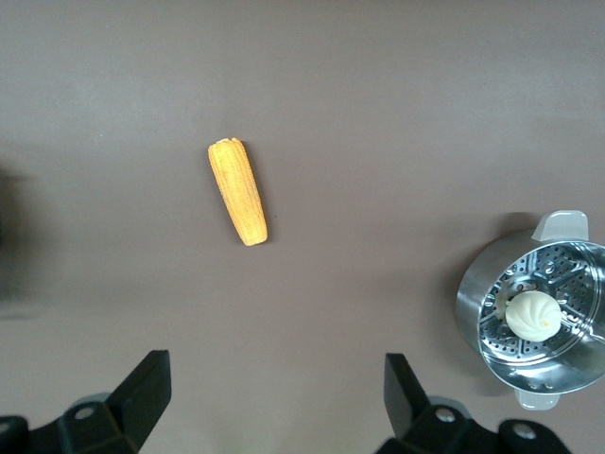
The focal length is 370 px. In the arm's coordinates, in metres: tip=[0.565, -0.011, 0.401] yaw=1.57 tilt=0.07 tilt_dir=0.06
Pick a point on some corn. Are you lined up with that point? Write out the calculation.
Corn: pixel (230, 163)
Going straight down, the gripper lands at: (293, 220)
Offset right in the picture ~ -0.084 m
Offset up in the picture ~ 0.088 m
Picture right, in the arm's axes = (cos(yaw), sin(yaw)) = (cos(1.57), sin(1.57)) = (0.001, 1.000)
Picture up, in the arm's axes = (-sin(yaw), cos(yaw)) = (-1.000, 0.001)
Move = offset right * picture right + offset up * picture up = -0.084 * (0.001, 1.000) + 0.088 * (-1.000, 0.001) = (-0.088, -0.084) m
New position = tip + move = (0.565, -0.011) + (-0.088, -0.084) = (0.477, -0.095) m
Length of the move = sqrt((-0.088)**2 + (-0.084)**2) = 0.122 m
Lined up (within 0.02 m)? 0.122 >= 0.02, so no
